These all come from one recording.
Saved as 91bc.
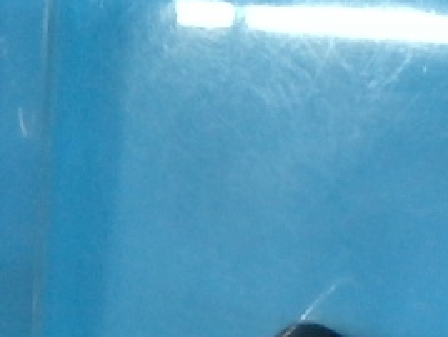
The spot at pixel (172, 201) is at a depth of 20.1 cm.
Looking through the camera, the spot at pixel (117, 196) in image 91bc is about 21.0 cm away.
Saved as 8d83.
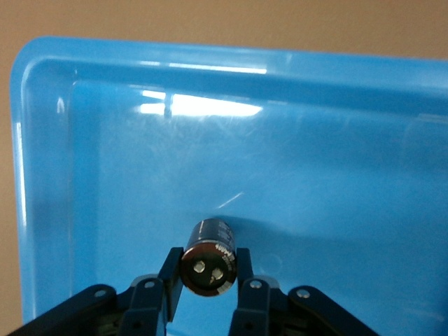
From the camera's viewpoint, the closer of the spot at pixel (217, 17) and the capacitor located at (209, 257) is the capacitor located at (209, 257).
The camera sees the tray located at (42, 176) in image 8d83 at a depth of 20.6 cm.
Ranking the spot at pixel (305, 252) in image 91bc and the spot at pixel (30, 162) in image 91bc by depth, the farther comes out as the spot at pixel (30, 162) in image 91bc.
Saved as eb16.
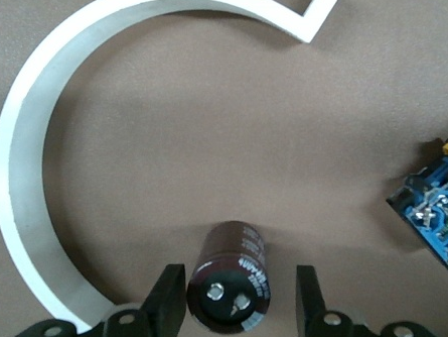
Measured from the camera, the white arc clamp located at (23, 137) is 16.6 cm away.
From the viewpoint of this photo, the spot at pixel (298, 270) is 15.4 cm away.
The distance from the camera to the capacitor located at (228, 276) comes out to 13.6 cm.
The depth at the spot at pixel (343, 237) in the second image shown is 17.1 cm.
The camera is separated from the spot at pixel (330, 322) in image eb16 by 11.4 cm.
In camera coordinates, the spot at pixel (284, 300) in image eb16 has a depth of 18.6 cm.
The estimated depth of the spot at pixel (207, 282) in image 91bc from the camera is 19.9 cm.
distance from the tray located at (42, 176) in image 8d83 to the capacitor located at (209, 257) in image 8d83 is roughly 15.5 cm
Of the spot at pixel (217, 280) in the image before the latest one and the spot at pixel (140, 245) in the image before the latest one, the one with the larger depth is the spot at pixel (140, 245) in the image before the latest one.
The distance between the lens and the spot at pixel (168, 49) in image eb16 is 17.2 cm.
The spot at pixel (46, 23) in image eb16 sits 17.4 cm from the camera.
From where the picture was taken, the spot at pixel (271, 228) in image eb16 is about 18.1 cm away.
